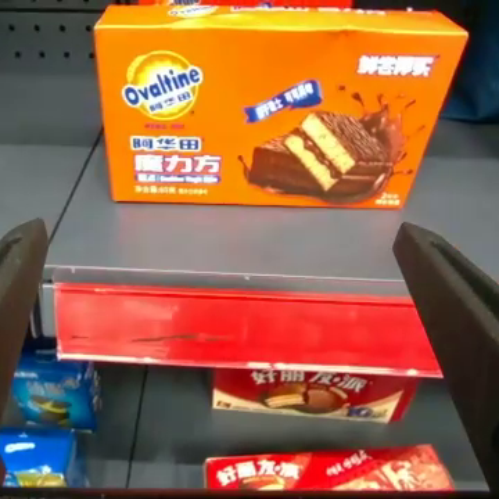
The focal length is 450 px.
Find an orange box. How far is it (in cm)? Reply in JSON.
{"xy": [272, 103], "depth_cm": 24.6}
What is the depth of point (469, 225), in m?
0.269
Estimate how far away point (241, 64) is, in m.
0.236
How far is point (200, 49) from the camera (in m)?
0.232
